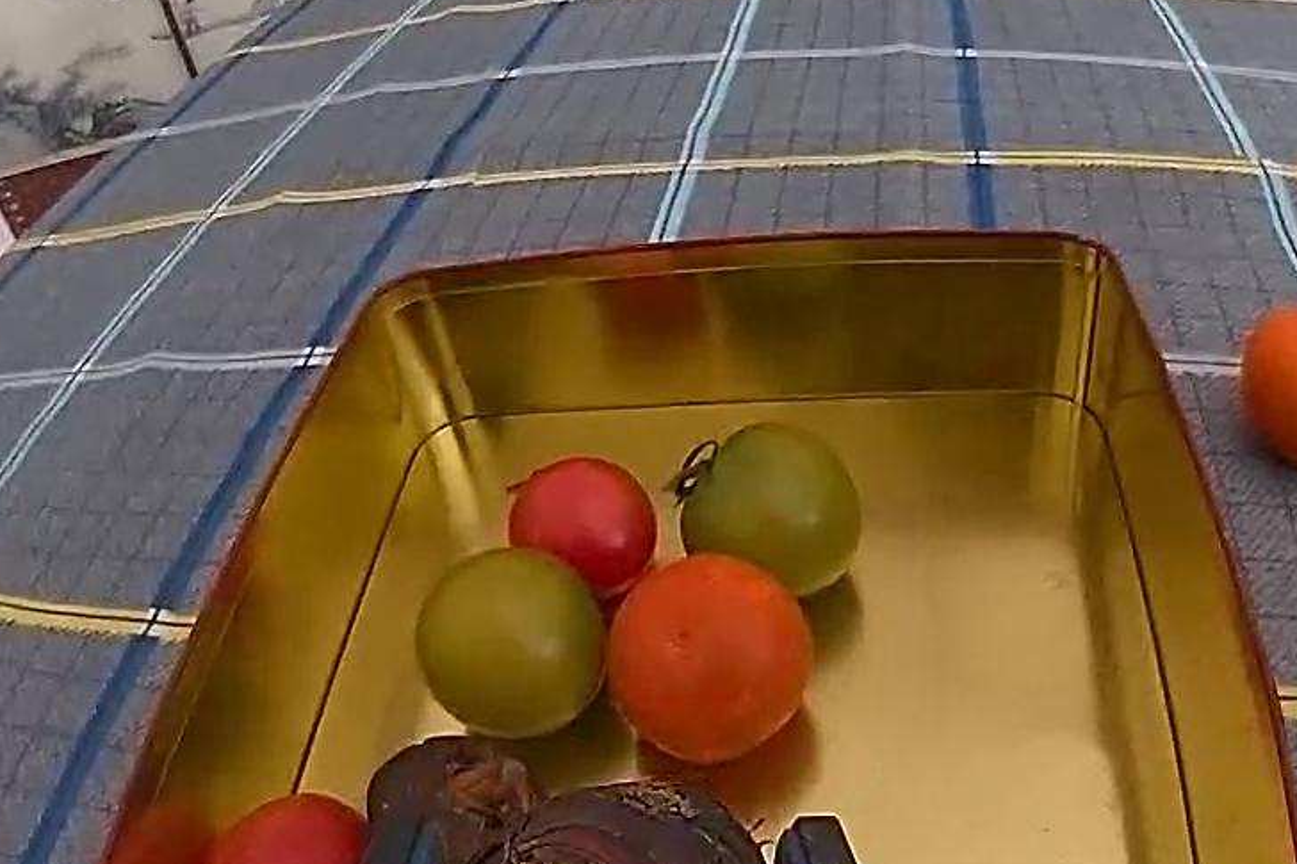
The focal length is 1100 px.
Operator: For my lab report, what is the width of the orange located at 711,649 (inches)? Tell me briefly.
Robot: The orange located at 711,649 measures 1.5 in across.
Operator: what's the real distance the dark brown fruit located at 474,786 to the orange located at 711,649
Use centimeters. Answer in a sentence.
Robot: Between the dark brown fruit located at 474,786 and the orange located at 711,649, the distance is 4.8 cm.
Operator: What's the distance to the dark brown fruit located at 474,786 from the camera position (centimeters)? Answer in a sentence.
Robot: Seen from the camera, the dark brown fruit located at 474,786 lies at a depth of 18.0 cm.
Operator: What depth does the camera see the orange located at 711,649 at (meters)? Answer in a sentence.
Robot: Looking through the camera, the orange located at 711,649 is about 0.192 m away.
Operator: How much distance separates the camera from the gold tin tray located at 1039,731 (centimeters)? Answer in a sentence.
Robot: The depth of the gold tin tray located at 1039,731 is 19.9 cm.
